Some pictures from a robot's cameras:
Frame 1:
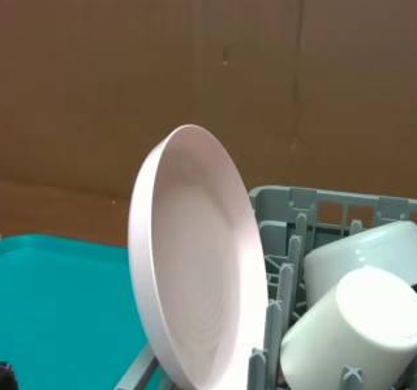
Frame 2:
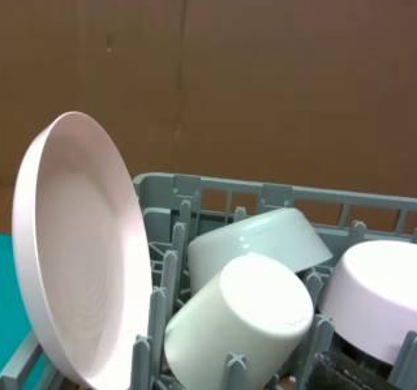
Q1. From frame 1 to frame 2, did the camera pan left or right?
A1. right

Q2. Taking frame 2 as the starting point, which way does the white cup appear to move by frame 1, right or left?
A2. right

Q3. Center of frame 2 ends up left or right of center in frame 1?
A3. right

